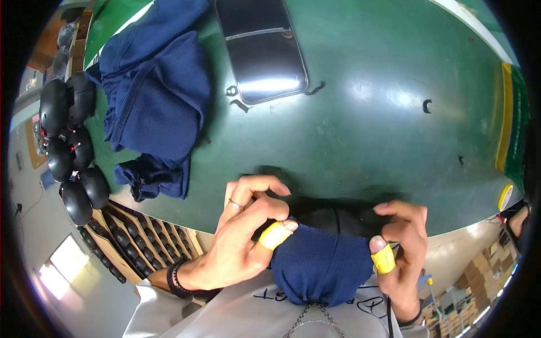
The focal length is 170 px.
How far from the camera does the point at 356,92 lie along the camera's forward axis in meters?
0.32

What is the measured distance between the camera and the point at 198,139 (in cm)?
21.3

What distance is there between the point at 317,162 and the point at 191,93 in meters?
0.16

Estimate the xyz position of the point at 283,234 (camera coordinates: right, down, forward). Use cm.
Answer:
(1.1, 7.4, 16.9)

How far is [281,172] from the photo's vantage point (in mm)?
214

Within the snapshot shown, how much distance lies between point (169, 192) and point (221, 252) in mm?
149

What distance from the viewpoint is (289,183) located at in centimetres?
21.6

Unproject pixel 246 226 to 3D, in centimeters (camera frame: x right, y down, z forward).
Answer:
(-2.5, 5.9, 15.2)

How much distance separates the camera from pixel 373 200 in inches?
7.97

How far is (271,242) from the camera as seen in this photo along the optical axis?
16.9 cm

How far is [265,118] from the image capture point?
18.6 cm

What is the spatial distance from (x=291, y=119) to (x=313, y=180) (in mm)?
78

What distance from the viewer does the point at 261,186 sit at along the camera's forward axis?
0.18 metres

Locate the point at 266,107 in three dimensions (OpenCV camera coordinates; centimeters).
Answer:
(-0.7, -5.9, 18.1)

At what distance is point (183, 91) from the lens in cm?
14.6
